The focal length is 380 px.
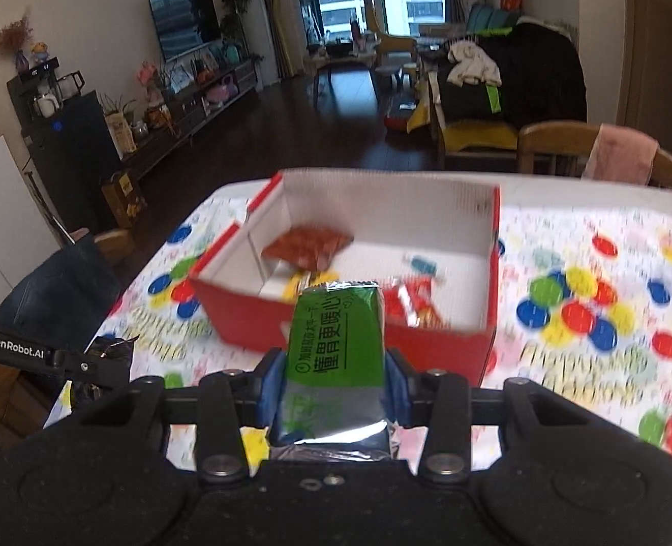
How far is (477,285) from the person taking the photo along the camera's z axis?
1.411 ft

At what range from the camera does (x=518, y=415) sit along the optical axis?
0.071m

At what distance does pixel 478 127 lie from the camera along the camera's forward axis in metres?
1.835

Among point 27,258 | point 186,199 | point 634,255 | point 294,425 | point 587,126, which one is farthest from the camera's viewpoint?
point 186,199

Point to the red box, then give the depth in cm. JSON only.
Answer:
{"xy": [445, 343], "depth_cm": 27.3}

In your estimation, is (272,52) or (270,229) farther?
(272,52)

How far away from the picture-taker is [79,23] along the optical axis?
1836 millimetres

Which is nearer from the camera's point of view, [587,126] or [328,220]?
[328,220]

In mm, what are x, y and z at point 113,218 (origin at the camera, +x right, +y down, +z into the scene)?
(-1478, -358, 2185)

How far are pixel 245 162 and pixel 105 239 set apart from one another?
2.130 metres

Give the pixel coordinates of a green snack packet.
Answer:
[336,343]

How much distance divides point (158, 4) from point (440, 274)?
12.351ft

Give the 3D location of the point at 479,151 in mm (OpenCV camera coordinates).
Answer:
(814, -688, 1963)

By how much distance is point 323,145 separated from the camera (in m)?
2.624

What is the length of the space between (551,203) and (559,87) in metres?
1.506

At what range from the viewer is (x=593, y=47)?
140.6 cm

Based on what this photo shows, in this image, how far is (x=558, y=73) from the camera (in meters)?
1.470

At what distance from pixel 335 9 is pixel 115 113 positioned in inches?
132.34

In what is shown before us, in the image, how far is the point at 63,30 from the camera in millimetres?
1724
